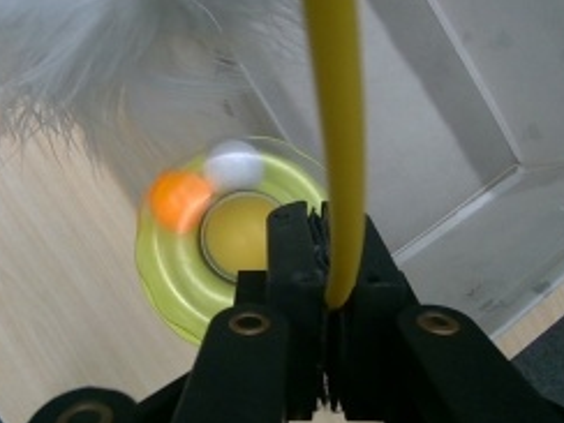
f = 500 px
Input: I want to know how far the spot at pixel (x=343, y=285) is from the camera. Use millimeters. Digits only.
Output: 81
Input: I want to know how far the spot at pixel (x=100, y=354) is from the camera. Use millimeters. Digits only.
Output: 420
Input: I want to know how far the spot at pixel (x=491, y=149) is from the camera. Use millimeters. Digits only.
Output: 508
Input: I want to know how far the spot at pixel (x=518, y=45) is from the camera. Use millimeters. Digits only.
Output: 450
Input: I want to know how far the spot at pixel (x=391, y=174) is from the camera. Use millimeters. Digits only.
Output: 484
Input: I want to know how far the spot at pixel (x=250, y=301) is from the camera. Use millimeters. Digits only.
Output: 93
